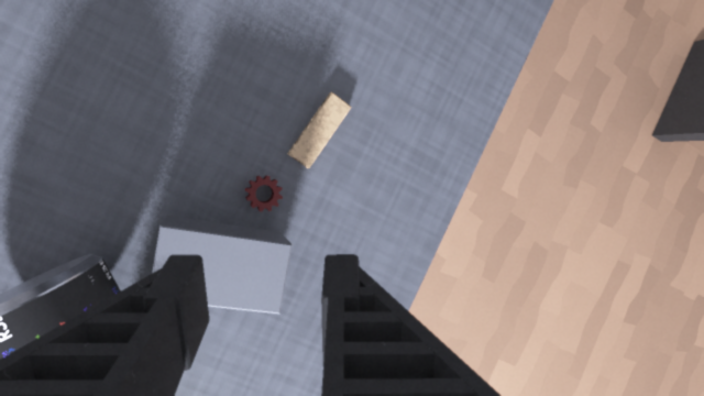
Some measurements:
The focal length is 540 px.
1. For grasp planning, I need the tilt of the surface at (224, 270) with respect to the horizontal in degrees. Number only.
0
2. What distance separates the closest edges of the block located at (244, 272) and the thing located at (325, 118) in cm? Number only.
5
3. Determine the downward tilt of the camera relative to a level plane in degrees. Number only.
74
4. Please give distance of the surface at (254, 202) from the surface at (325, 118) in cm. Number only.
7
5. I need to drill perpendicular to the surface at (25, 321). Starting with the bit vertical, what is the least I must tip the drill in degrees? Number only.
12
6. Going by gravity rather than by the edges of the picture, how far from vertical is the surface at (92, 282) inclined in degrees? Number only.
26
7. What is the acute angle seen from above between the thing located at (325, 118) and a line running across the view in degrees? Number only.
55
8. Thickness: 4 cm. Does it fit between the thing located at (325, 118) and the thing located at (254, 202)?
No
